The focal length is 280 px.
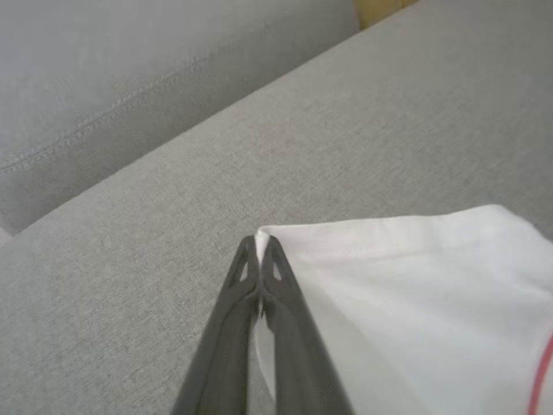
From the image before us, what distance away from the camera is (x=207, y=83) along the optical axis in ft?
1.05

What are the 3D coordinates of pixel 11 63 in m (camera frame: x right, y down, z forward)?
(-0.296, -0.163, 0.290)

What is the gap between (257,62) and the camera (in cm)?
34.6

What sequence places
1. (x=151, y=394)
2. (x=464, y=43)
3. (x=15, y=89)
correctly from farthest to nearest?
(x=15, y=89) > (x=464, y=43) > (x=151, y=394)

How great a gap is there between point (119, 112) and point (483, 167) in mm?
315

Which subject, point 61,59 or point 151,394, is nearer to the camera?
point 151,394

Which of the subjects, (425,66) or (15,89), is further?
(15,89)

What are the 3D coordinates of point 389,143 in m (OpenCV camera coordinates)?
(0.071, -0.040, 0.183)

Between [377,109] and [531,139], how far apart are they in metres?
0.09

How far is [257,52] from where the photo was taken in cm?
34.2

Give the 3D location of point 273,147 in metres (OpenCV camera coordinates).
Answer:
(-0.002, -0.041, 0.192)

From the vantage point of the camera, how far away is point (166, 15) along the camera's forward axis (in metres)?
0.32

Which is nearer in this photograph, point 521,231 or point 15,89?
point 521,231

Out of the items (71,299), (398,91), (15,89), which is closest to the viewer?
(71,299)

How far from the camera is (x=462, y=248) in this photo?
5.97 inches

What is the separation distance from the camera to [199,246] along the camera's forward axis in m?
0.15

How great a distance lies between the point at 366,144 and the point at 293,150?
46mm

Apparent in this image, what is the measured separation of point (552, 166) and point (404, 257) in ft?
0.34

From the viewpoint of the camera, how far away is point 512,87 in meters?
0.20

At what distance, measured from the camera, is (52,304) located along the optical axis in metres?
0.14

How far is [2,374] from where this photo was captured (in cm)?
12.6

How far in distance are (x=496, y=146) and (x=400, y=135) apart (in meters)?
0.06

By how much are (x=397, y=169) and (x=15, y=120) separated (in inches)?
13.88
